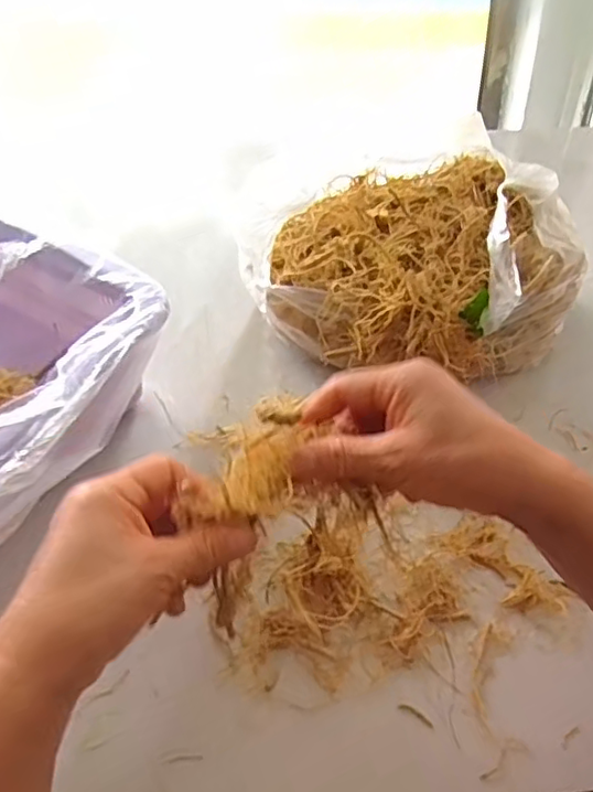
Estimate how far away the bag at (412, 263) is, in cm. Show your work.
Opposite edges: (239, 252), (585, 252)
Actual span ~ 27.4 cm
Apparent span = 585 - 239 = 346 px
Focal length ~ 670 px
Depth = focal length * actual span / apparent span = 670 * 27.4 / 346 = 53.1 cm
